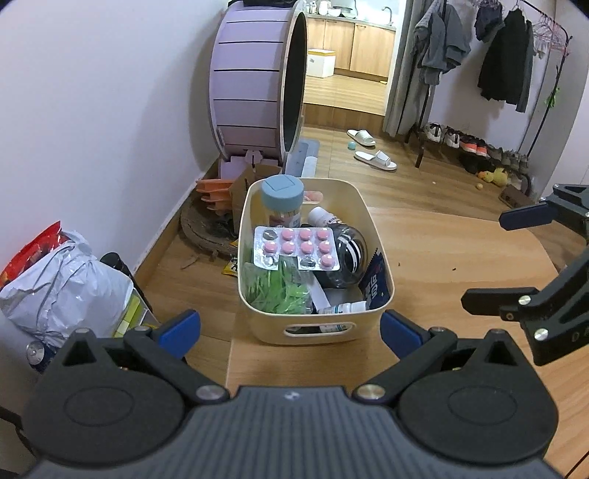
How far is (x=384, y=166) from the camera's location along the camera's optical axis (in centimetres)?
151.0

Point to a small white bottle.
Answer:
(324, 217)

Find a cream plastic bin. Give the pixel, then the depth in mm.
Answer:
[379, 275], 253 mm

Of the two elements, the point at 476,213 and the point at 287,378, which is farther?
the point at 476,213

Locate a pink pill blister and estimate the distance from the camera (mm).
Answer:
(296, 247), 261 mm

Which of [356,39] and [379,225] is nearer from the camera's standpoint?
[379,225]

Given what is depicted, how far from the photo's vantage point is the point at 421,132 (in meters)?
1.594

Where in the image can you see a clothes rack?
[557, 76]

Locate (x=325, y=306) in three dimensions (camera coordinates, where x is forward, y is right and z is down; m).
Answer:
(0.276, 0.036, 0.060)

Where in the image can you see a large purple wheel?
(254,81)

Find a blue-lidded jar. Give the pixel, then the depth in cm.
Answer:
(282, 201), 29.9 cm

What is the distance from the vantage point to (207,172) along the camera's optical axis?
1259mm

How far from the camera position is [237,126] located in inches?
38.03

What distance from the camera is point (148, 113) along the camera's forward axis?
0.718 metres

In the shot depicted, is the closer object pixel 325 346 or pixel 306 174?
pixel 325 346

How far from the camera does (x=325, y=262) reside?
9.73 inches

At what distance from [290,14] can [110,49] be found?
63.2 centimetres

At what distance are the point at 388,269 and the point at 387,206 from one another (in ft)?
3.779

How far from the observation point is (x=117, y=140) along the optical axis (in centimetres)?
61.7

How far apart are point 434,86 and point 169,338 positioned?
1.948 metres

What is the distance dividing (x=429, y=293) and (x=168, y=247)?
97.7cm

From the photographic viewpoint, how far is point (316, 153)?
63.64 inches

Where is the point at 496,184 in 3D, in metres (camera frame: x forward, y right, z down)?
(1.592, 1.535, -0.470)
